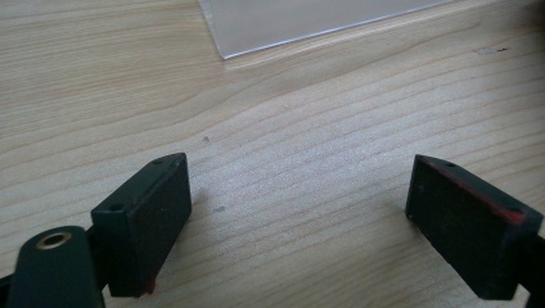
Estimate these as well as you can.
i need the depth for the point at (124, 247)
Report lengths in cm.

6.3 cm

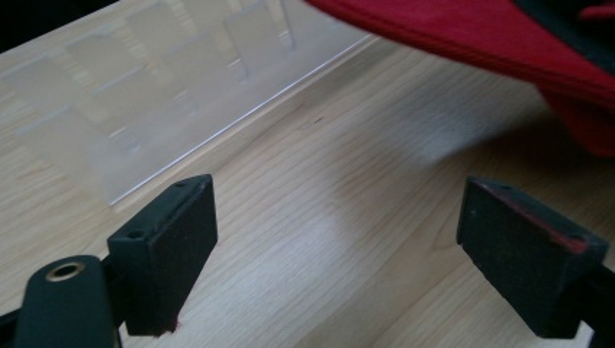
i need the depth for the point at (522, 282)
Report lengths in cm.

7.6 cm

